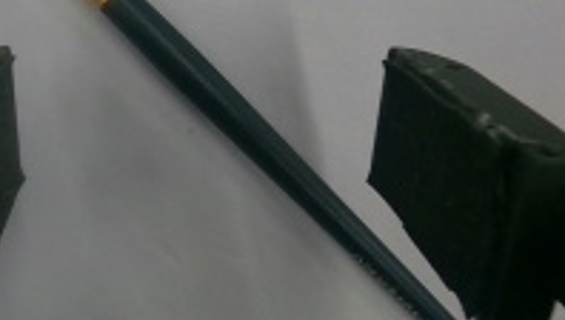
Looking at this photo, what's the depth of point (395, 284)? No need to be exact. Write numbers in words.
fourteen centimetres

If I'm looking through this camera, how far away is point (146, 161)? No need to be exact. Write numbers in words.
twelve centimetres

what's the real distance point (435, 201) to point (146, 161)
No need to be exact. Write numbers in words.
six centimetres

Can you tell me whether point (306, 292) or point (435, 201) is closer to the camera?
point (435, 201)

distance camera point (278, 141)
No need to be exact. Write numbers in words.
thirteen centimetres

